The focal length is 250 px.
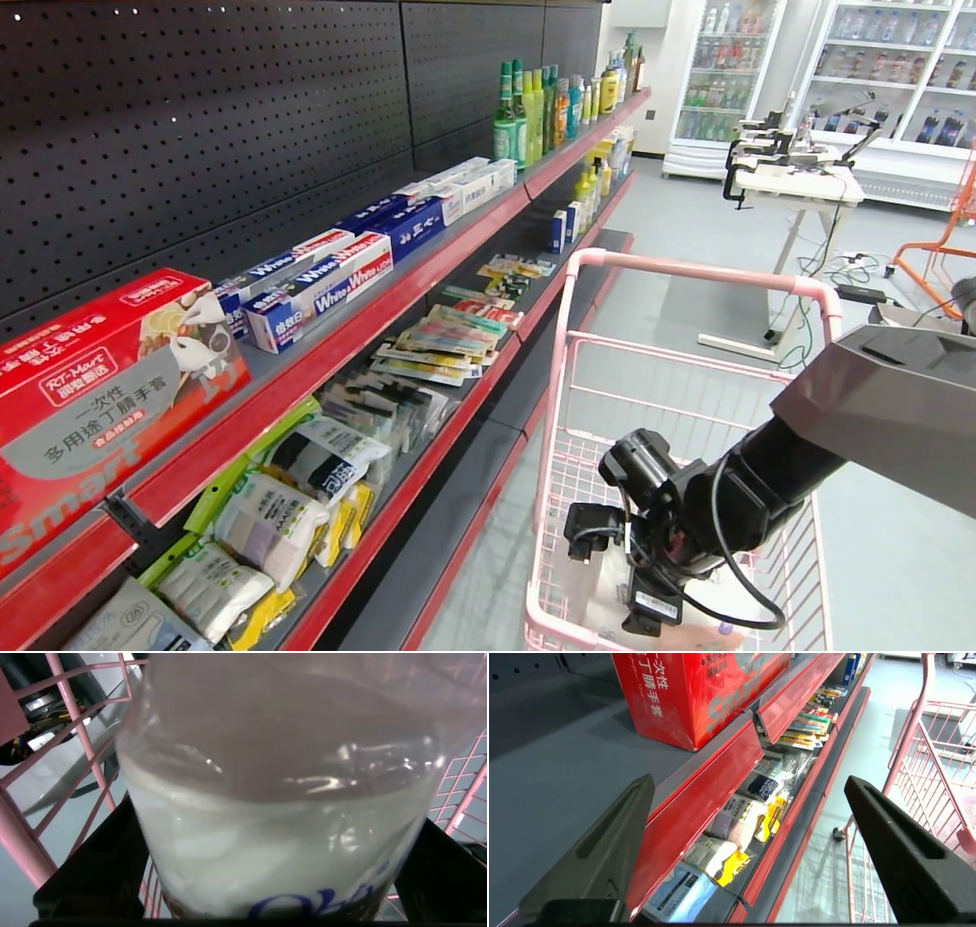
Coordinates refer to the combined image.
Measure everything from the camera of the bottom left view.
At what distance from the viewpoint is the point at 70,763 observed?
0.57m

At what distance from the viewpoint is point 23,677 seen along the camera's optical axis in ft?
1.55

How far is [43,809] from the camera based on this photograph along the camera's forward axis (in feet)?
2.06

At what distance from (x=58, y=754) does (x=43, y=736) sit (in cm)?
7.7

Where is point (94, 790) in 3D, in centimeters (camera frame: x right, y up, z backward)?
(-37.2, 0.3, -64.0)

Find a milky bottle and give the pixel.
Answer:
(281, 828)

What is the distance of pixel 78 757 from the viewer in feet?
1.86

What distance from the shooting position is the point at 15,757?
22.11 inches

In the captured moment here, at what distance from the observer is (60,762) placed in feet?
1.86

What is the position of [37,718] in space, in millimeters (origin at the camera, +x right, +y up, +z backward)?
(-469, 169, -583)

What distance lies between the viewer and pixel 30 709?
0.52 meters

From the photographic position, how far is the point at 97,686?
52.3 cm
